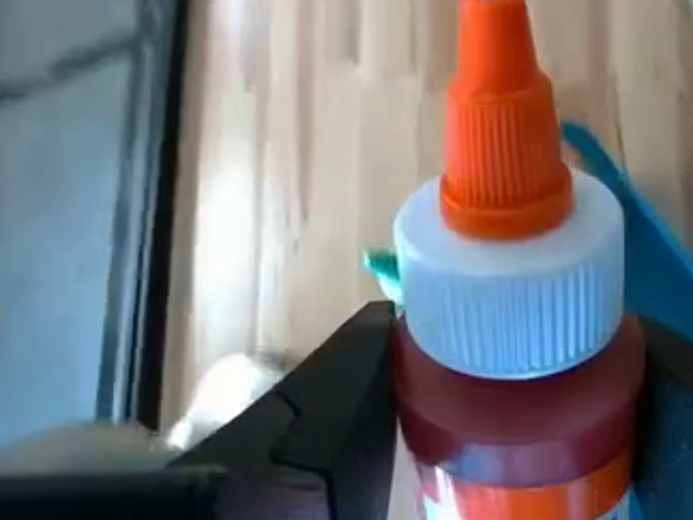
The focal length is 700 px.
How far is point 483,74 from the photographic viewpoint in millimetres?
72

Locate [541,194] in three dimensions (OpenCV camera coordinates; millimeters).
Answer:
(22, -7, 76)

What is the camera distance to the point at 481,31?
7.1cm

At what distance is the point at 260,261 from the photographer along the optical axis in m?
0.508

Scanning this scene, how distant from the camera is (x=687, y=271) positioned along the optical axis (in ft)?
0.994

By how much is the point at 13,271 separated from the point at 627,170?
2317mm

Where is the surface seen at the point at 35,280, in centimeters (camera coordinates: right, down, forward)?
(-91.5, 5.7, 225.9)

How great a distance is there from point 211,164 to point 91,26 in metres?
2.101

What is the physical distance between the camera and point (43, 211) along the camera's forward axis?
2.318m

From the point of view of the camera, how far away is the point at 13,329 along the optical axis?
227.7cm

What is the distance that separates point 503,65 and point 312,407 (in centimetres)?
4.1

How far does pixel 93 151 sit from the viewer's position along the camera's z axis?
7.272 ft

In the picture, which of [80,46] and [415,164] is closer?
[415,164]

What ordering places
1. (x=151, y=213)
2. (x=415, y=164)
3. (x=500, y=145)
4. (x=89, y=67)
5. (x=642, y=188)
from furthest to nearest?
(x=89, y=67) > (x=151, y=213) > (x=415, y=164) > (x=642, y=188) > (x=500, y=145)

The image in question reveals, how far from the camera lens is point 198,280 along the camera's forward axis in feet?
1.795

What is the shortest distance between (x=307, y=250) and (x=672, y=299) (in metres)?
0.251

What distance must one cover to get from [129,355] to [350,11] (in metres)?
0.301

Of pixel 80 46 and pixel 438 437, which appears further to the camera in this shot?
pixel 80 46

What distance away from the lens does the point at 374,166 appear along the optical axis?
18.09 inches

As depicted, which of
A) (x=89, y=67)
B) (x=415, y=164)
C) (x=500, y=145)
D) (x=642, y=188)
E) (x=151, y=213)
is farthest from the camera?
(x=89, y=67)

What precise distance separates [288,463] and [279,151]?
0.467 m

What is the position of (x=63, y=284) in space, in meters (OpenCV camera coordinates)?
(-0.802, 0.067, 2.164)
